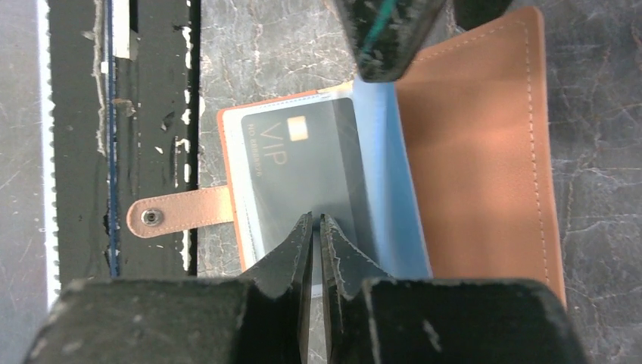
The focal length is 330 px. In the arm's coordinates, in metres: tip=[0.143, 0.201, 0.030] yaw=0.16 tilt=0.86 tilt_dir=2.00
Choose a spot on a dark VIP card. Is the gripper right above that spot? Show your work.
Dark VIP card: pixel (301, 138)
Where the gripper would land: (330, 212)
Gap right in the picture ≈ -0.008 m
Gap up in the picture ≈ 0.037 m
Picture right, in the arm's axes = (cos(yaw), sin(yaw)) = (cos(0.16), sin(0.16)) = (0.987, 0.159)
Picture up, in the arm's axes = (-sin(yaw), cos(yaw)) = (-0.159, 0.987)
Move = gap right × picture right + gap up × picture up = -0.008 × (0.987, 0.159) + 0.037 × (-0.159, 0.987) = (-0.014, 0.035) m
New position = tip + move = (0.143, 0.201) + (-0.014, 0.035) = (0.129, 0.236) m
Distance to move = √((-0.014)² + 0.035²) = 0.038 m
Lined up (within 0.02 m)? 0.038 ≥ 0.02, so no
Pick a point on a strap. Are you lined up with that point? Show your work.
Strap: pixel (168, 214)
Where the gripper would land: (330, 212)
Gap right in the picture ≈ -0.090 m
Gap up in the picture ≈ -0.003 m
Picture right, in the arm's axes = (cos(yaw), sin(yaw)) = (cos(0.16), sin(0.16)) = (0.987, 0.159)
Picture up, in the arm's axes = (-sin(yaw), cos(yaw)) = (-0.159, 0.987)
Move = gap right × picture right + gap up × picture up = -0.090 × (0.987, 0.159) + (-0.003) × (-0.159, 0.987) = (-0.088, -0.017) m
New position = tip + move = (0.143, 0.201) + (-0.088, -0.017) = (0.055, 0.184) m
Distance to move = √((-0.088)² + (-0.017)²) = 0.090 m
Lined up (within 0.02 m)? 0.090 ≥ 0.02, so no
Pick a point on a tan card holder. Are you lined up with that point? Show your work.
Tan card holder: pixel (471, 87)
Where the gripper would land: (330, 212)
Gap right in the picture ≈ 0.061 m
Gap up in the picture ≈ 0.052 m
Picture right, in the arm's axes = (cos(yaw), sin(yaw)) = (cos(0.16), sin(0.16)) = (0.987, 0.159)
Picture up, in the arm's axes = (-sin(yaw), cos(yaw)) = (-0.159, 0.987)
Move = gap right × picture right + gap up × picture up = 0.061 × (0.987, 0.159) + 0.052 × (-0.159, 0.987) = (0.052, 0.061) m
New position = tip + move = (0.143, 0.201) + (0.052, 0.061) = (0.195, 0.262) m
Distance to move = √(0.052² + 0.061²) = 0.080 m
Lined up (within 0.02 m)? 0.080 ≥ 0.02, so no
